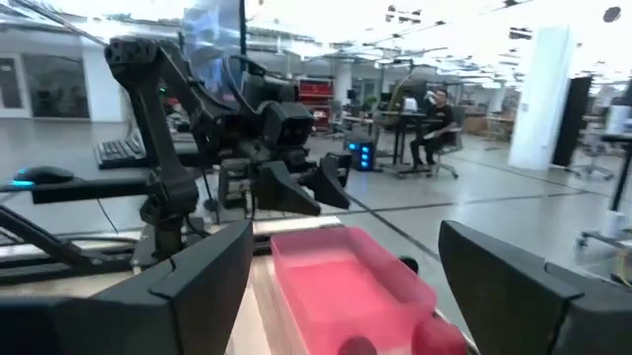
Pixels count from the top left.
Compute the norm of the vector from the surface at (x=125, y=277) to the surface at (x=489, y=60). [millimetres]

About 6288 mm, straight-line.

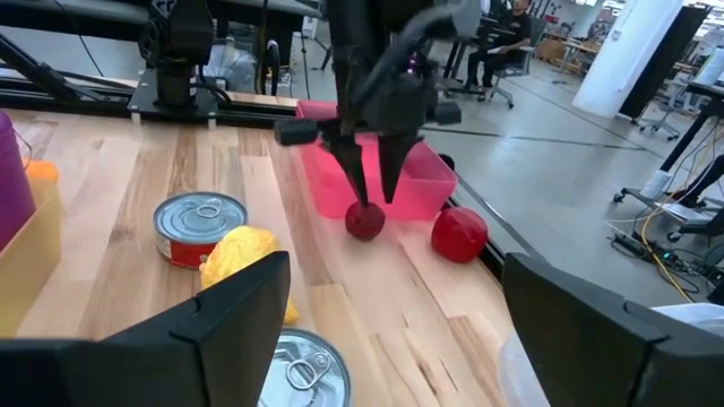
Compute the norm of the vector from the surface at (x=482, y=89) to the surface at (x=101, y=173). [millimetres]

About 4827 mm, straight-line.

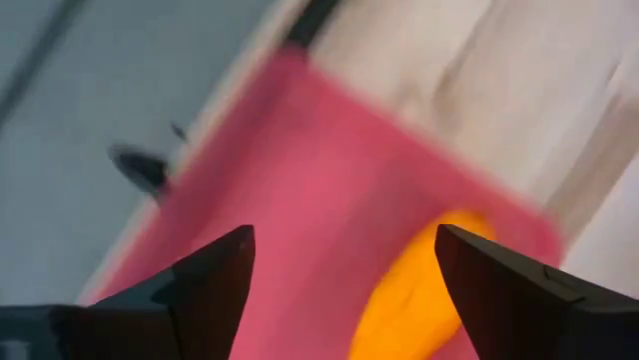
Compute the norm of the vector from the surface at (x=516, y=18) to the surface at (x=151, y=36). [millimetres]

About 1316 mm, straight-line.

